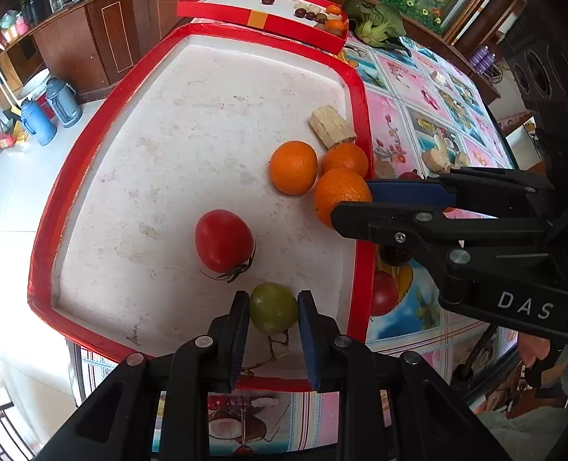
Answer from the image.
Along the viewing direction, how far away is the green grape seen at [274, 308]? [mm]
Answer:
109 mm.
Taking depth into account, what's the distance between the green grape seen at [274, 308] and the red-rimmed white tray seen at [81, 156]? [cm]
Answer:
15.7 cm.
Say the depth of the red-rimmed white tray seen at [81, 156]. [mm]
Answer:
105 mm.
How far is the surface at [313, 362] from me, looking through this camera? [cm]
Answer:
7.2 cm.
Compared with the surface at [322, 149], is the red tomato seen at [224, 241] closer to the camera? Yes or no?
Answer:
Yes.
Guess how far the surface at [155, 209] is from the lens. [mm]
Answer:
132 mm.
